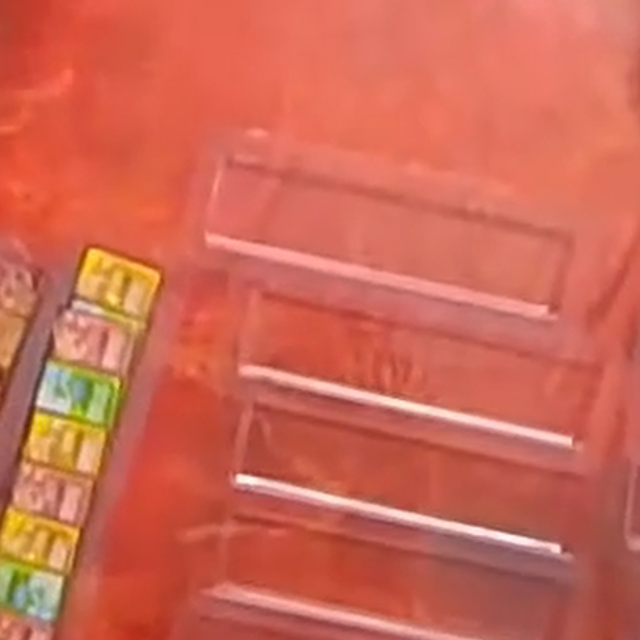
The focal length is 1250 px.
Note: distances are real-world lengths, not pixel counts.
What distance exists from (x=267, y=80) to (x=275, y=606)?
0.591 ft

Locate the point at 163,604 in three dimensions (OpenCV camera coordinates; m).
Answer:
(-0.055, 0.100, 0.436)

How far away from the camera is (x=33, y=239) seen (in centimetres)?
43.8

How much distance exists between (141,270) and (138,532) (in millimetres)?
92

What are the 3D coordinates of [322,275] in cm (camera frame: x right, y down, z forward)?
(0.1, -1.5, 43.6)

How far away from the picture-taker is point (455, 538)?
1.430 feet

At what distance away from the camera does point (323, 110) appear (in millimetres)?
435

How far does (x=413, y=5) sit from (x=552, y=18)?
48 mm

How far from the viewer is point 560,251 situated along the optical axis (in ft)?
1.439

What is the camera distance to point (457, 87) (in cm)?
43.8

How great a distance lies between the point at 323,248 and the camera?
43.8 centimetres

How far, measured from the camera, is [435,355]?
17.40 inches

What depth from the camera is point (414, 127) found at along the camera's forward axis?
1.439ft

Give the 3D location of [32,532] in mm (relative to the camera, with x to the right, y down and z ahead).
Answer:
(-96, 70, 412)

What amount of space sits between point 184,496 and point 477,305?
12.2cm

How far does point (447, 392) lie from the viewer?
17.41 inches

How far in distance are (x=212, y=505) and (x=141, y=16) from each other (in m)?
0.168

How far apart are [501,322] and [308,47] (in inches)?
4.51
